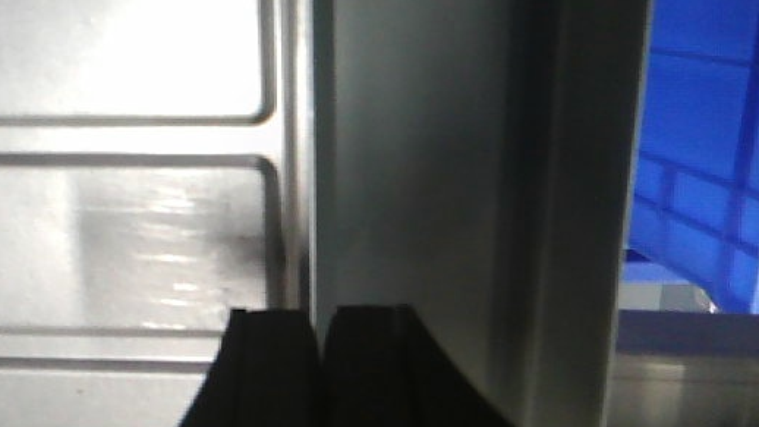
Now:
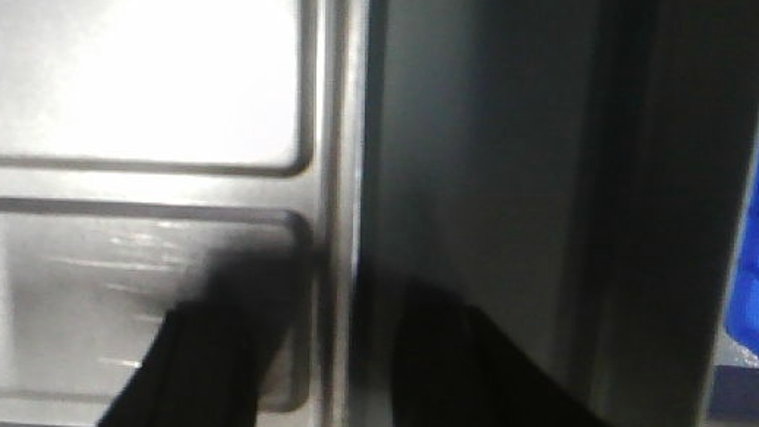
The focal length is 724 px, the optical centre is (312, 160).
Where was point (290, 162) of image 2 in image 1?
[256, 111]
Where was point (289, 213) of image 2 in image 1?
[258, 157]
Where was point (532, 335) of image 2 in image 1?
[475, 260]
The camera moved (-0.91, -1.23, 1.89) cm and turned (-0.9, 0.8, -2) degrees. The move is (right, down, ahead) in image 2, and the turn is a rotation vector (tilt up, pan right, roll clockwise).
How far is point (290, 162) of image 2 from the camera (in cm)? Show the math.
In image 1: (256, 111)
Lens distortion: small
With the camera's turn undone = (256, 111) rotated by (0.9, -0.8, 2) degrees = (248, 97)
Parallax in y = 97 − 162 = -65 px
Pixels from centre = 97 − 160 = -63 px
Depth = (focal length × move down − pixels from centre × move ahead) ÷ parallax = (724 × (-1.23) − (-63) × 1.89) ÷ (-65) = (-890.52 − (-119.07)) ÷ (-65) = -771.45 ÷ (-65) = 11.9 cm
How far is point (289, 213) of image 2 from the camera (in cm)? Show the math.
In image 1: (258, 157)
Lens distortion: small
With the camera's turn undone = (258, 157) rotated by (0.9, -0.8, 2) degrees = (248, 144)
Parallax in y = 144 − 213 = -69 px
Pixels from centre = 144 − 160 = -16 px
Depth = (focal length × move down − pixels from centre × move ahead) ÷ parallax = (724 × (-1.23) − (-16) × 1.89) ÷ (-69) = (-890.52 − (-30.24)) ÷ (-69) = -860.28 ÷ (-69) = 12.5 cm
